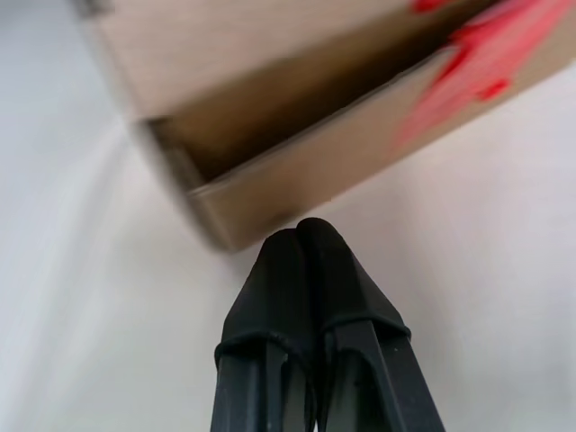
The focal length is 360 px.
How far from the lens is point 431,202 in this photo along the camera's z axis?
106mm

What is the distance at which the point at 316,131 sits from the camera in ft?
0.222

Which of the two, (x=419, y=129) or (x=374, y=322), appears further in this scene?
(x=419, y=129)

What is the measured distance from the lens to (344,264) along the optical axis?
69 millimetres

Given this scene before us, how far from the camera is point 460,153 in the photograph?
114 mm

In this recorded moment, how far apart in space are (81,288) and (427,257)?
100 millimetres

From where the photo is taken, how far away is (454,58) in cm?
7.4

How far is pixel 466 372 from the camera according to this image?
83mm

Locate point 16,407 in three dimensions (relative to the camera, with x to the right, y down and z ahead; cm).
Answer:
(-6.8, 5.0, 9.0)

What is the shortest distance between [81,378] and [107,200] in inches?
2.06

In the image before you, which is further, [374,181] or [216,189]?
[374,181]

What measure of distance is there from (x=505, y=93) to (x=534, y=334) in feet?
0.246

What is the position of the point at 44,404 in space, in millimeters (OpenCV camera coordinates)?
(-60, 49, 90)

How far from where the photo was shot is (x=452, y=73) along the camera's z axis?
7.9 cm

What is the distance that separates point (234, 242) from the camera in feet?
0.301

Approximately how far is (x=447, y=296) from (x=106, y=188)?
10.8 centimetres

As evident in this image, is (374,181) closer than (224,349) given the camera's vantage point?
No

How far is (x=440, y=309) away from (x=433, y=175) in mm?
42

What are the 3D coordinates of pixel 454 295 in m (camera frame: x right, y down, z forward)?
(0.046, 0.021, 0.092)

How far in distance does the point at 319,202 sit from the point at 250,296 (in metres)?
0.046

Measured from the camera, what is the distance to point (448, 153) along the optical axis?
0.114 metres
